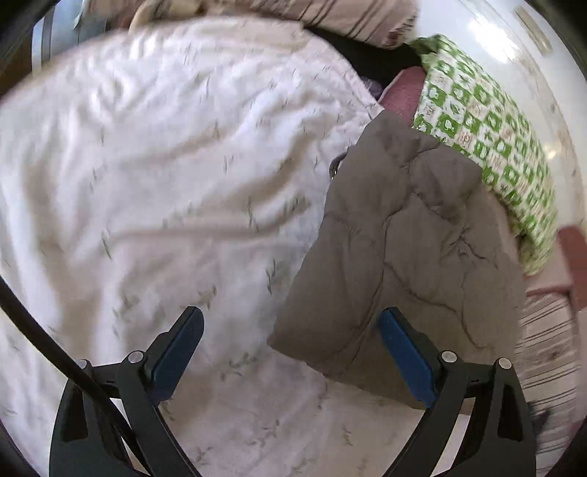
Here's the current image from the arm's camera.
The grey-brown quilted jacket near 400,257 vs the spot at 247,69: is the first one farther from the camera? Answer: no
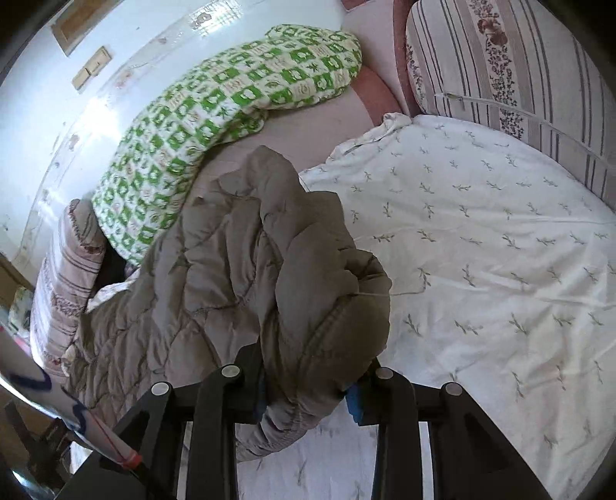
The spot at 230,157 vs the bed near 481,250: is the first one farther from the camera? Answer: yes
